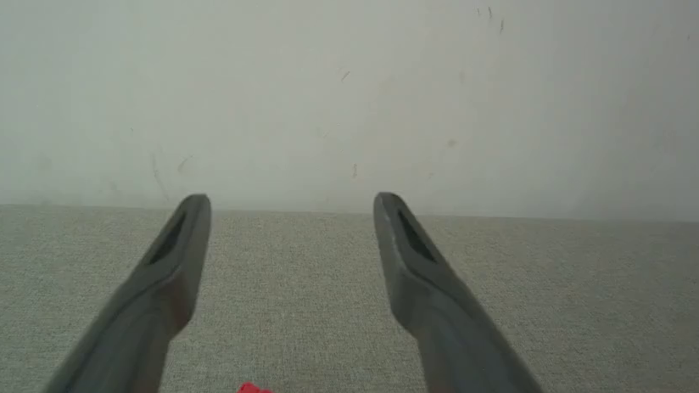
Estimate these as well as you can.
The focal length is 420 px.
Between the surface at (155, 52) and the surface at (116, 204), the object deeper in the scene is the surface at (116, 204).
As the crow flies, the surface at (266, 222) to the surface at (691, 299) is 14 in.
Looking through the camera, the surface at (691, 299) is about 14 in away.
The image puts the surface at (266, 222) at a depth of 16 in.
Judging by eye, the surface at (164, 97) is 19 in from the camera.
